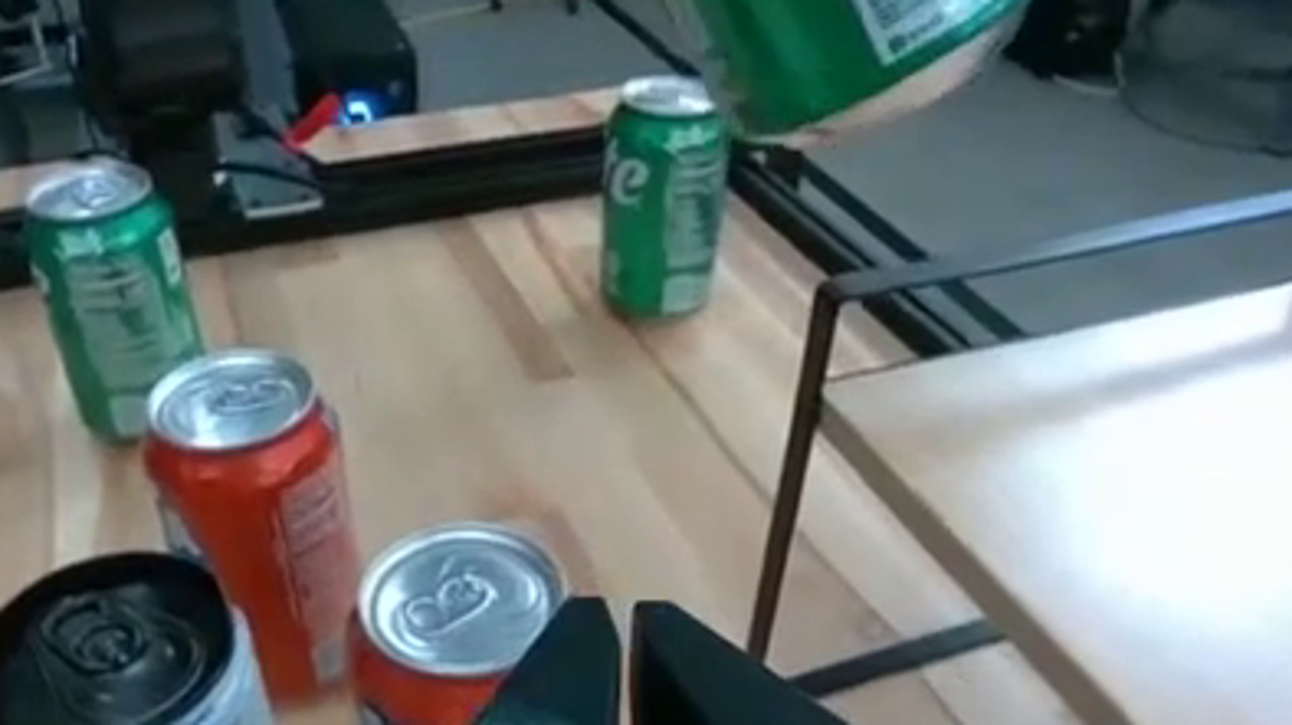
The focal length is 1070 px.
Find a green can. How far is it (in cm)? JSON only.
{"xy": [100, 231], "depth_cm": 45.9}
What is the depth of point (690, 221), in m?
0.57
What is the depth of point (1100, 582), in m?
0.25
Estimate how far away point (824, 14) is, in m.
0.17
